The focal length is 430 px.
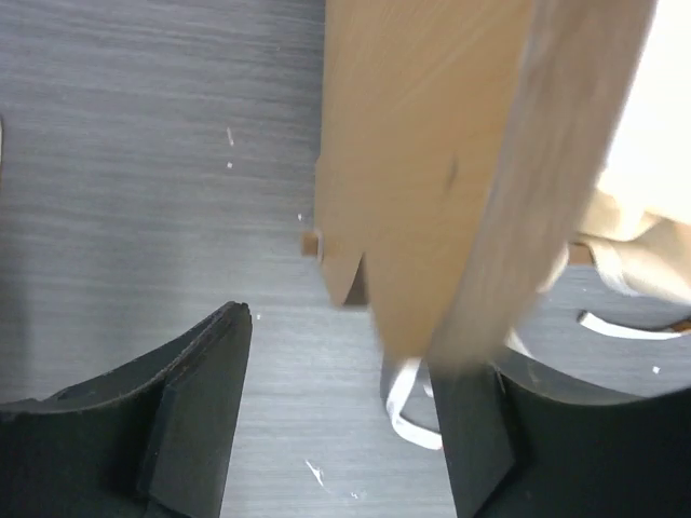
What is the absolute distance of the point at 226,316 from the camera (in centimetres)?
12.6

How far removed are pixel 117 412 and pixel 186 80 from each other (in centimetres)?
25.0

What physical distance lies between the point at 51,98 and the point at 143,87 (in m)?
0.054

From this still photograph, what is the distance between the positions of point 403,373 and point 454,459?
19.2 cm

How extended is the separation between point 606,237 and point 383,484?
0.235 metres

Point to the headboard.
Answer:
[433, 162]

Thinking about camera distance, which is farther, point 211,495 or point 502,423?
point 211,495

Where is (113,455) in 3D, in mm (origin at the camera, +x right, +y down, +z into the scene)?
(-34, 28, 60)

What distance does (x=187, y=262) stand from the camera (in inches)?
10.92

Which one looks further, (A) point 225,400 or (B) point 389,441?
(B) point 389,441

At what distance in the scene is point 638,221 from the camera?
0.616 ft

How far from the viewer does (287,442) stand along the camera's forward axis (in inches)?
11.96

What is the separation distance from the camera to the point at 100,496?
6.2 centimetres

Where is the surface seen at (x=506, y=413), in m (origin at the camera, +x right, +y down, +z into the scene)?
(0.029, 0.028, 0.077)

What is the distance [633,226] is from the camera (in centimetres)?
18.9

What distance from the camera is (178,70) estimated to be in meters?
0.260

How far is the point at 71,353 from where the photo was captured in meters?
0.276

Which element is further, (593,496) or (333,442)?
(333,442)
